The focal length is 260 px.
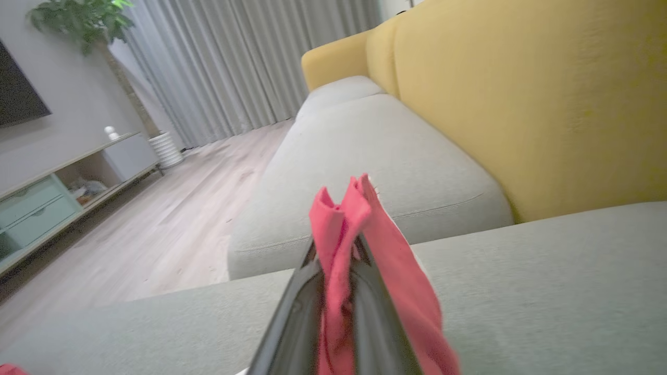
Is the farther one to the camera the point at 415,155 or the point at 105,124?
the point at 105,124

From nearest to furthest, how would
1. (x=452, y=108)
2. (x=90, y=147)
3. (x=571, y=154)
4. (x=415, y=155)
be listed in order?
(x=571, y=154)
(x=415, y=155)
(x=452, y=108)
(x=90, y=147)

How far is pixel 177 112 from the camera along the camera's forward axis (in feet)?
11.14

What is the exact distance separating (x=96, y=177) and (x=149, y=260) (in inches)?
61.98

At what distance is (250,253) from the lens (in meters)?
0.49

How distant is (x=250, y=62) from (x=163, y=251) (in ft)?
8.88

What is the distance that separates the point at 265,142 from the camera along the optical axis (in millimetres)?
2663

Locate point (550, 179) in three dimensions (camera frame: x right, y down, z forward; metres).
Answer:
(0.331, -0.044, 0.385)

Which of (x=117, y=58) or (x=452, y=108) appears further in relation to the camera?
(x=117, y=58)

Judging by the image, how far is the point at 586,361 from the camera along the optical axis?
0.17 metres

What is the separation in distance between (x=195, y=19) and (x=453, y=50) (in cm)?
347.4

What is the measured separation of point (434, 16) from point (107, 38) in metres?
3.31

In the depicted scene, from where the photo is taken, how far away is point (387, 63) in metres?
1.35

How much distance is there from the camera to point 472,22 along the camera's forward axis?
48.4 cm

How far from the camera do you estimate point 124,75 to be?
2.59 metres

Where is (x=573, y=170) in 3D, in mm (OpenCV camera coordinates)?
(342, -54, 356)

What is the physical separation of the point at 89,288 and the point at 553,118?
1.83 metres

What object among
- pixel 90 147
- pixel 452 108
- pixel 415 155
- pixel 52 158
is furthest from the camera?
pixel 90 147

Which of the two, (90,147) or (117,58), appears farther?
(117,58)

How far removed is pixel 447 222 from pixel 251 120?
3.51m

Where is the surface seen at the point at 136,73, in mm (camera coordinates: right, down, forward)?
(-2384, -1643, 3025)

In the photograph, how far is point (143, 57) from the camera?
3.06m

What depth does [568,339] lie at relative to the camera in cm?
18.1
